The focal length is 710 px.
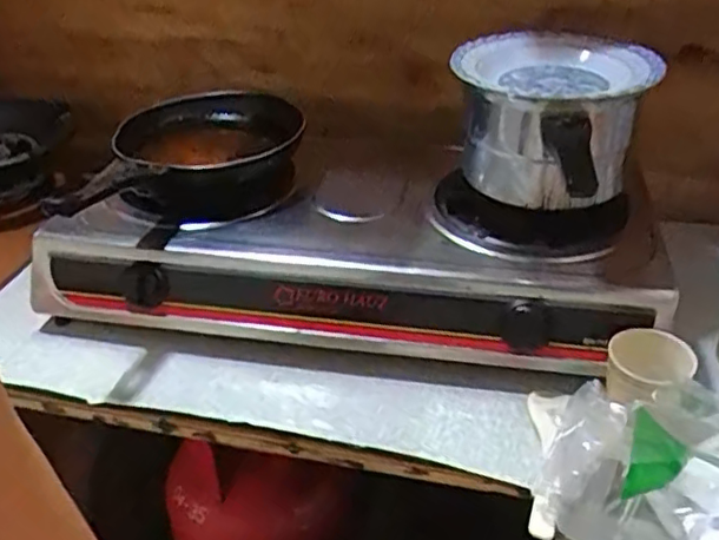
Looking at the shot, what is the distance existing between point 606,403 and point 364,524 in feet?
1.72

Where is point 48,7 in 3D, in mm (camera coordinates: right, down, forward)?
(-501, -423, 1146)

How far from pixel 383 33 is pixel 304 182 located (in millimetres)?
240

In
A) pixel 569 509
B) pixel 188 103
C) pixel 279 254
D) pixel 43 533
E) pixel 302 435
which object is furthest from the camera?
pixel 188 103

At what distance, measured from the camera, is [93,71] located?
1.14m

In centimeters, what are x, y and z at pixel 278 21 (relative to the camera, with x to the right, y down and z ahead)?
(-12.9, -39.6, 113.3)

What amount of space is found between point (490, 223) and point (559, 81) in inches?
7.06

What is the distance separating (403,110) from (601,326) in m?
0.46

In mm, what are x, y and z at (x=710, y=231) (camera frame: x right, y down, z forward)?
(527, -58, 1067)

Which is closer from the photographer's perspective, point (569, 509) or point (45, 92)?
point (569, 509)

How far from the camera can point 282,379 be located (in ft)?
2.54

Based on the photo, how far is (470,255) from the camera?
0.78 m

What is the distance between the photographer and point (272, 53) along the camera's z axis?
3.793 ft

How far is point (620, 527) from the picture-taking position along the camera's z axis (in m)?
0.62

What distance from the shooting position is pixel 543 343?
734mm

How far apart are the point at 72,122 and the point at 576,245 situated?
0.82 m

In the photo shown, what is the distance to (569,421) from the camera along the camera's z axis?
612 mm

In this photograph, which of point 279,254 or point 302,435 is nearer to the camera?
point 302,435

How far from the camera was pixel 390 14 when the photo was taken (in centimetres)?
99.4

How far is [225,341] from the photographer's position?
79.3cm

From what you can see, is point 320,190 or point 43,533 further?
point 320,190

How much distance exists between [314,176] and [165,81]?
0.40 m

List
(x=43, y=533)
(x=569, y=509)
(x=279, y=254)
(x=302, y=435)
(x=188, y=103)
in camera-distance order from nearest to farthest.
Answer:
(x=43, y=533) → (x=569, y=509) → (x=302, y=435) → (x=279, y=254) → (x=188, y=103)
